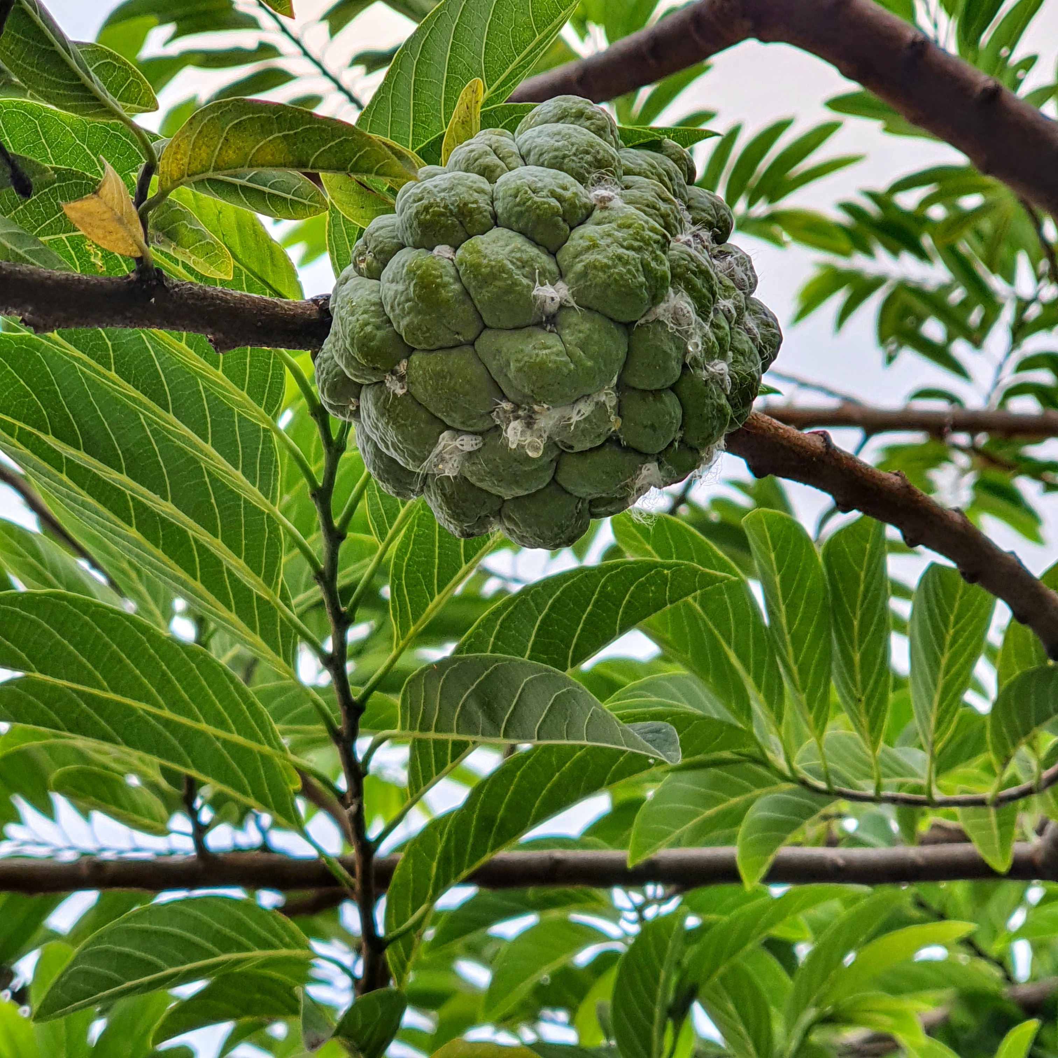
will need to grip the green custard apple fruit, how wide is it
Give it in millimetres. about 78 mm
Looking at the yellow dried leaf at pixel <109, 216>, how wide is it in millimetres? about 13 mm
